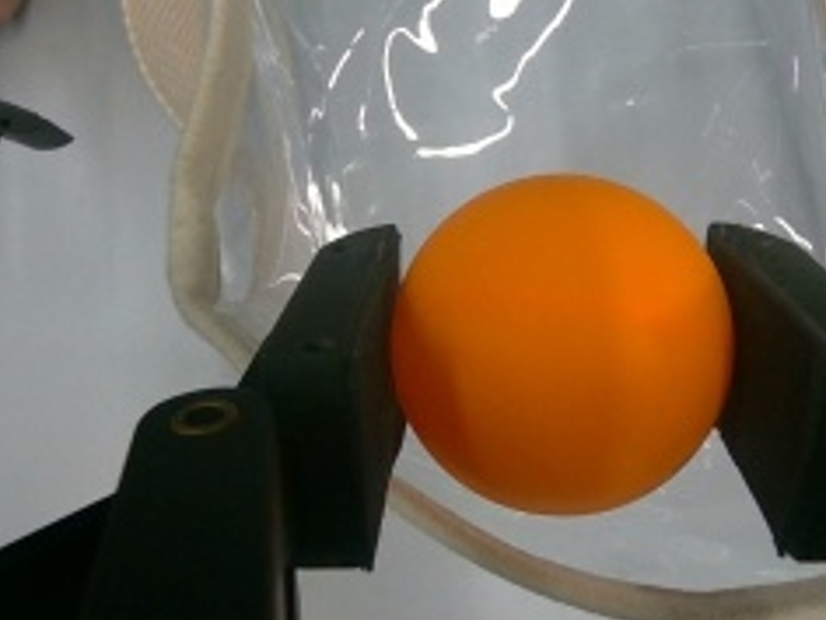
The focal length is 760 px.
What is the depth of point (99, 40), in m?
0.329
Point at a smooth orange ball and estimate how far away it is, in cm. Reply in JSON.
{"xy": [565, 317], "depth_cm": 9.0}
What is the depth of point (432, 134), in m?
0.323
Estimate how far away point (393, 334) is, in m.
0.099
